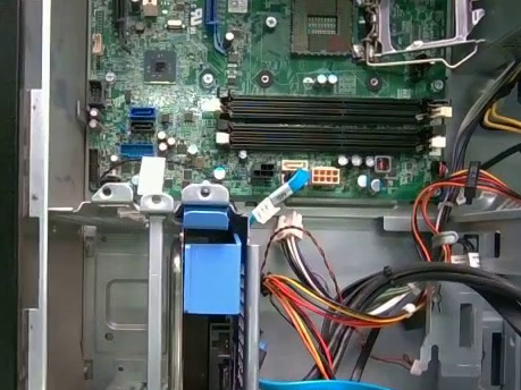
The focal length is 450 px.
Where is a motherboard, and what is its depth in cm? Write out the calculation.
Pixel: (232, 75)
Opposite edges: (89, 86), (444, 86)
Size in the image = 444 − 89 = 355 px
Real size ≈ 24.1 cm
Depth = focal length × real size ÷ size in the image = 450 × 24.1 ÷ 355 = 30.5 cm
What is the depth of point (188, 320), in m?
0.171
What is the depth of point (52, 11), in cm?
23.5
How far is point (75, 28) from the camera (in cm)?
27.8
